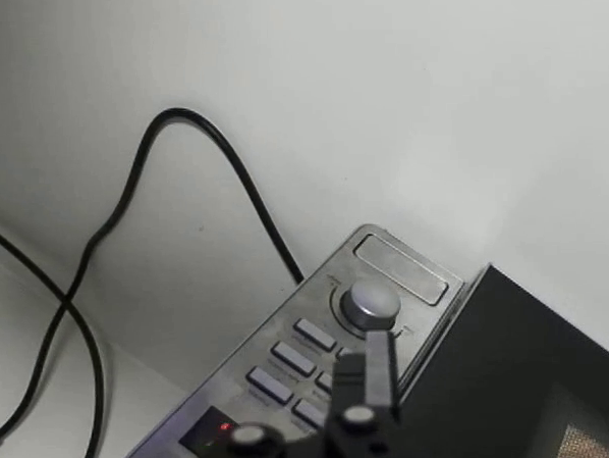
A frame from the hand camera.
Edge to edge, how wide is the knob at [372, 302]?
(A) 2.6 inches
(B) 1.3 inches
(B)
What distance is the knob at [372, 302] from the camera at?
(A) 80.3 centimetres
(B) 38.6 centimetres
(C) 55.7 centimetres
(B)
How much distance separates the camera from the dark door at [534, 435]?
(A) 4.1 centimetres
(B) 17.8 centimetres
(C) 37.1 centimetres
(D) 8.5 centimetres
(C)
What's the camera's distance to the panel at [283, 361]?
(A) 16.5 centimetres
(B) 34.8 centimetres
(B)
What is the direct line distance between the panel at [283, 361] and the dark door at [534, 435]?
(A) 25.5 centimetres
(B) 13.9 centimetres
(B)
